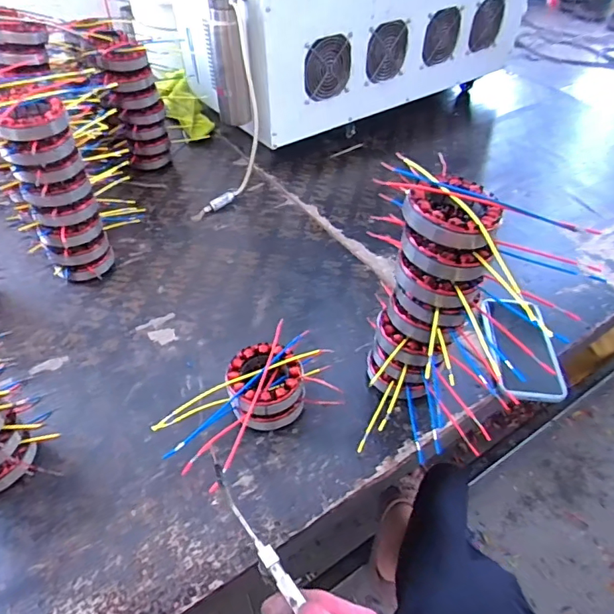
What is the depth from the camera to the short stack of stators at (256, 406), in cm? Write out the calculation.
Opposite edges: (166, 458), (312, 350)
Actual size across the view ≈ 20.8 cm
Size in the image = √((312 - 166)² + (458 - 350)²) = 182 px
Focal length ≈ 470 px
Depth = focal length × actual size / size in the image = 470 × 20.8 / 182 = 53.7 cm
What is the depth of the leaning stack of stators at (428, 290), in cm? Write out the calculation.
Opposite edges: (447, 196), (401, 400)
Actual size across the view ≈ 22.9 cm
Size in the image = √((447 - 401)² + (400 - 196)²) = 209 px
Depth = focal length × actual size / size in the image = 470 × 22.9 / 209 = 51.5 cm
